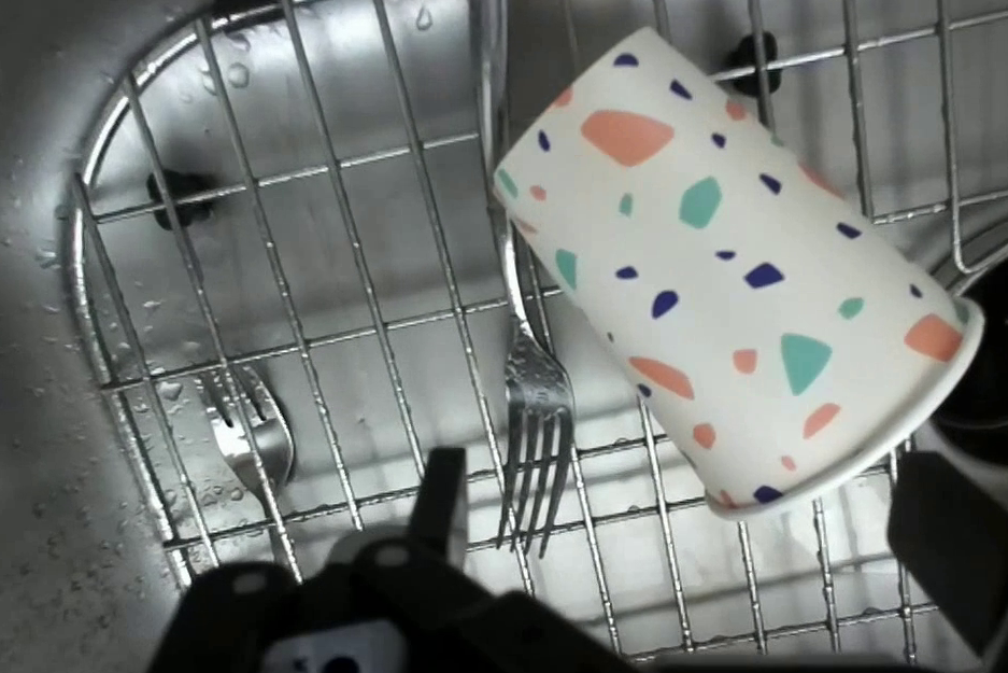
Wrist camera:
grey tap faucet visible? no
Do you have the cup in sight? yes
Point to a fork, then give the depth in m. (539, 397), 0.269 m
